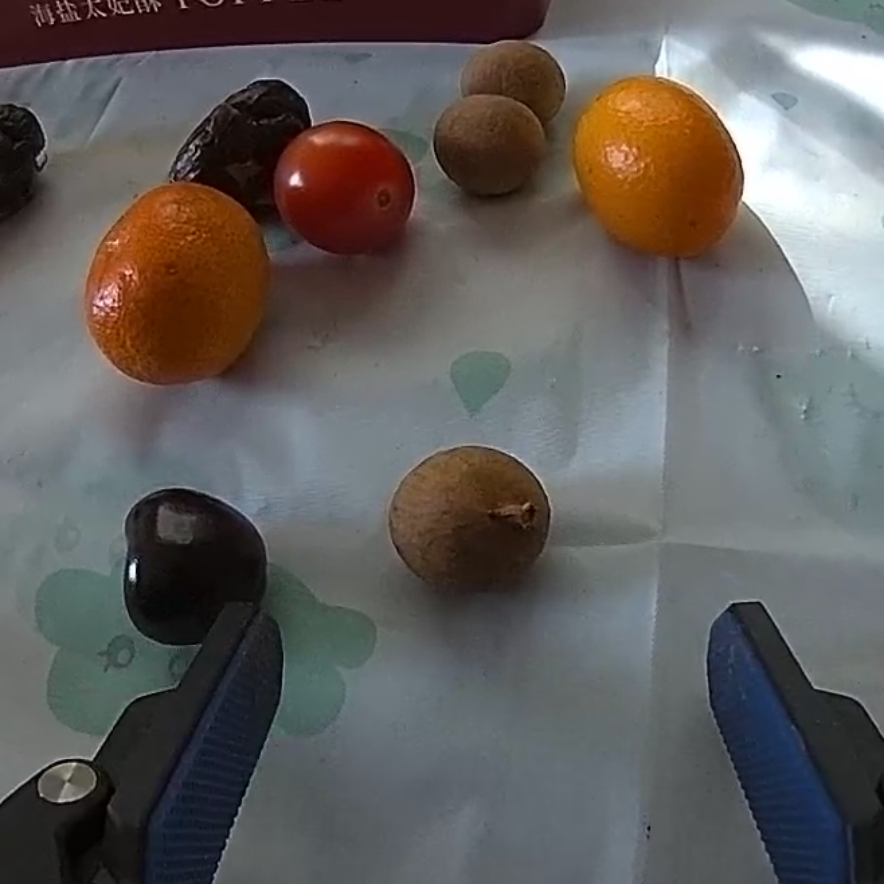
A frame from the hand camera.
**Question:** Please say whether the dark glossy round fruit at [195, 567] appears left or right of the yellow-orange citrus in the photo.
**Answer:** left

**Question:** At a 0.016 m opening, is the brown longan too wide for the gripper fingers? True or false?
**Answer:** true

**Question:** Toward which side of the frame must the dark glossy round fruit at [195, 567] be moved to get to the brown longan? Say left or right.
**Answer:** right

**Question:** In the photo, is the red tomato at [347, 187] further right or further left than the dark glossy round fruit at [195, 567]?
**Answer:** right

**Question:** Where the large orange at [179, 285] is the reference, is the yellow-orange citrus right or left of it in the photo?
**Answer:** right

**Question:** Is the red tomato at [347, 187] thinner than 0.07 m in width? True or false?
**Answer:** true

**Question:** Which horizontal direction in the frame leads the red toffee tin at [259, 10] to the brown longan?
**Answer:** right

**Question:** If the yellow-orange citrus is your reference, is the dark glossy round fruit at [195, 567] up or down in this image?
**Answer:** down

